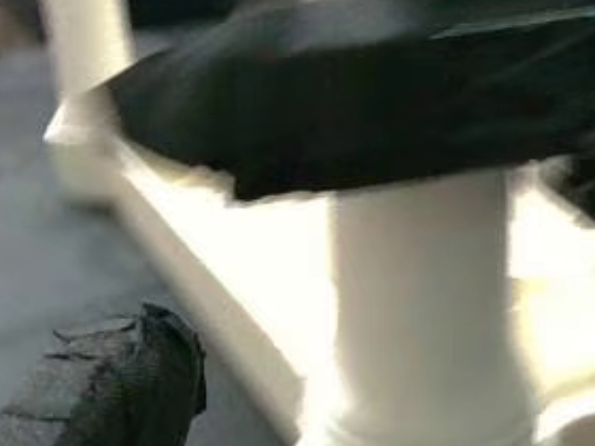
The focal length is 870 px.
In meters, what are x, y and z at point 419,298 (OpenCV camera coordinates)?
(0.021, 0.013, 0.150)

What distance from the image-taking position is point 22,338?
1.048 ft

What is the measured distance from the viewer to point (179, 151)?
0.119 m

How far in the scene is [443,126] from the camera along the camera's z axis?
0.356 ft

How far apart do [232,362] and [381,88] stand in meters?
0.194

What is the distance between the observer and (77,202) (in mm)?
451

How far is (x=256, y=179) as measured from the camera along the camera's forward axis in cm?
11.6

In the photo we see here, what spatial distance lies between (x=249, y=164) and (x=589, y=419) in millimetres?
115

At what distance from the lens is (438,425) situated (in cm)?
15.9

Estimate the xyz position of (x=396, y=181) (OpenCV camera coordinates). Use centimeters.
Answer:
(1.3, -0.5, 11.4)

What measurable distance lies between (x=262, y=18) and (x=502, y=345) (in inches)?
3.16

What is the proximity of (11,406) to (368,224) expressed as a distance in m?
0.080

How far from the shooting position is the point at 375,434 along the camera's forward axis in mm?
163

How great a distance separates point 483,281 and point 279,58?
0.063 metres

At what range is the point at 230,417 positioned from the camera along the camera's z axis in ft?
0.855

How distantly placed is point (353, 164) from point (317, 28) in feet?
0.058

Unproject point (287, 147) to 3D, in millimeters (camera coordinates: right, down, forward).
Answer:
(-1, -10, 112)

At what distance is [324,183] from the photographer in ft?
0.377
